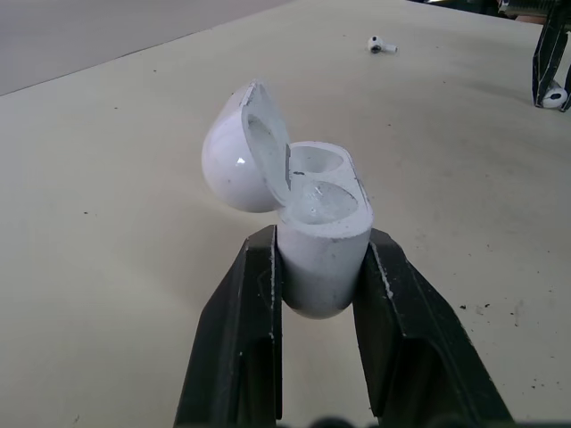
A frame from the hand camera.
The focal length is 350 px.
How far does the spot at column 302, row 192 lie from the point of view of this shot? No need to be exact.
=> about 8 cm
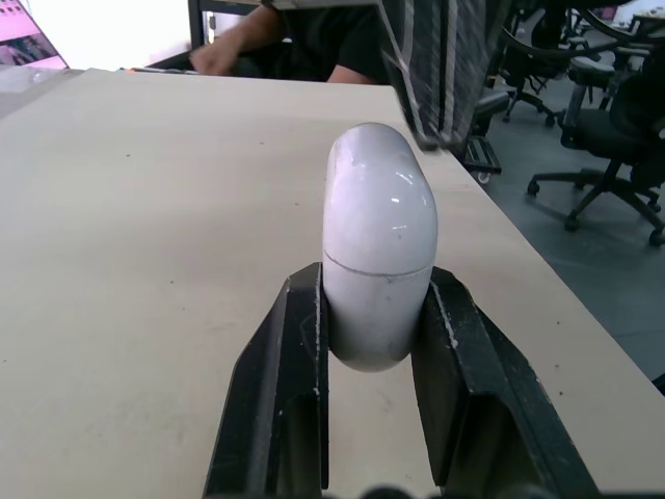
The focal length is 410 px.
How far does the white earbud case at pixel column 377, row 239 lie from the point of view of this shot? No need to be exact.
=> about 6 cm
